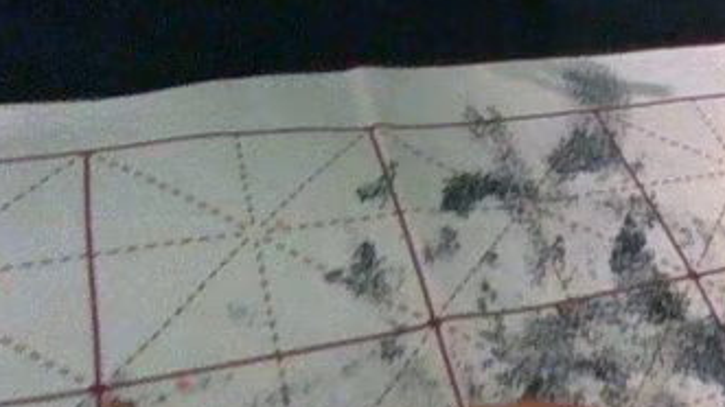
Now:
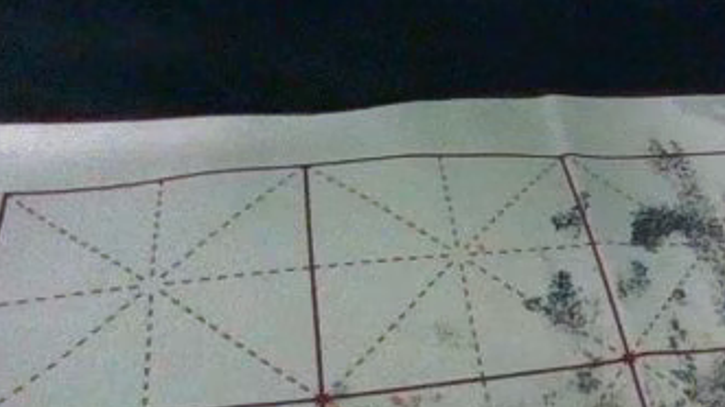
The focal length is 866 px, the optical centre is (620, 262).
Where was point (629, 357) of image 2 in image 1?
[435, 322]
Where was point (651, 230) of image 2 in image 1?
[463, 196]
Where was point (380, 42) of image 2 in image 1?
[175, 23]
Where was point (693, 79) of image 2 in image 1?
[512, 45]
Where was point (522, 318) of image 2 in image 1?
[322, 291]
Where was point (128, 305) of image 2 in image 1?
out of view
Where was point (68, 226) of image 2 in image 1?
out of view
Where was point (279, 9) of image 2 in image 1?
out of view
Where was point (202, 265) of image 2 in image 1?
out of view
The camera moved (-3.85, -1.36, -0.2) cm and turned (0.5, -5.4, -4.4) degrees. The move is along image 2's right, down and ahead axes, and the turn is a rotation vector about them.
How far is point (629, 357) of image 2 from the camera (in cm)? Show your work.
Same point in image 1: (435, 322)
Lens distortion: small
Corrected for the turn = (435, 322) rotated by (-0.5, 5.4, 4.4) degrees = (514, 318)
Parallax in x = 514 - 629 = -115 px
Pixels from centre = 514 - 620 = -106 px
Depth = (focal length * move right - pixels from centre * move ahead) / parallax = (866 * (-3.85) - (-106) * (-0.2)) / (-115) = (-3334.1 - 21.2) / (-115) = -3355.3 / (-115) = 29.2 cm
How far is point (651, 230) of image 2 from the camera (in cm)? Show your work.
Same point in image 1: (463, 196)
Lens distortion: small
Corrected for the turn = (463, 196) rotated by (-0.5, 5.4, 4.4) degrees = (551, 196)
Parallax in x = 551 - 651 = -100 px
Pixels from centre = 551 - 620 = -69 px
Depth = (focal length * move right - pixels from centre * move ahead) / parallax = (866 * (-3.85) - (-69) * (-0.2)) / (-100) = (-3334.1 - 13.8) / (-100) = -3347.9 / (-100) = 33.5 cm
